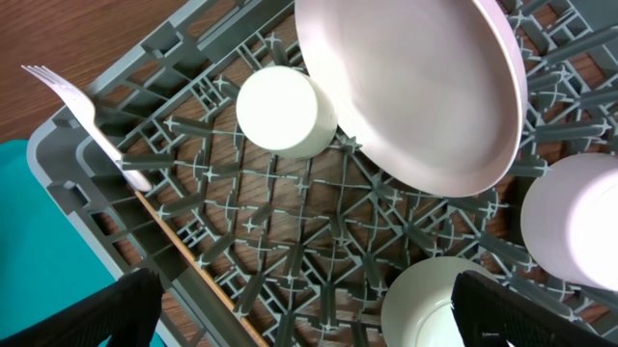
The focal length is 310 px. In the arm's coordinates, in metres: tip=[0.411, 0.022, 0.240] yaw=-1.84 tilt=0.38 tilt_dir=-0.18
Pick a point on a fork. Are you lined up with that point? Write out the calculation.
Fork: pixel (75, 99)
Going straight down, the gripper lands at: (315, 193)
Error right in the image ≈ -0.185 m
Error up in the image ≈ 0.083 m
Image right, in the arm's axes = (cos(yaw), sin(yaw)) = (cos(-1.84), sin(-1.84)) = (-0.266, -0.964)
Image up, in the arm's axes = (-sin(yaw), cos(yaw)) = (0.964, -0.266)
Move = error right × image right + error up × image up = -0.185 × (-0.266, -0.964) + 0.083 × (0.964, -0.266) = (0.129, 0.156) m
Goal = tip + move = (0.411, 0.022) + (0.129, 0.156) = (0.540, 0.178) m
Distance to move = √(0.129² + 0.156²) = 0.202 m
Lined up (within 0.02 m)? 0.202 ≥ 0.02, so no
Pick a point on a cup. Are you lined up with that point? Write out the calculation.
Cup: pixel (286, 116)
Going straight down, the gripper lands at: (315, 193)
Error right in the image ≈ -0.018 m
Error up in the image ≈ 0.067 m
Image right, in the arm's axes = (cos(yaw), sin(yaw)) = (cos(-1.84), sin(-1.84)) = (-0.266, -0.964)
Image up, in the arm's axes = (-sin(yaw), cos(yaw)) = (0.964, -0.266)
Move = error right × image right + error up × image up = -0.018 × (-0.266, -0.964) + 0.067 × (0.964, -0.266) = (0.069, 0.000) m
Goal = tip + move = (0.411, 0.022) + (0.069, 0.000) = (0.480, 0.022) m
Distance to move = √(0.069² + 0.000²) = 0.069 m
Lined up (within 0.02 m)? 0.069 ≥ 0.02, so no
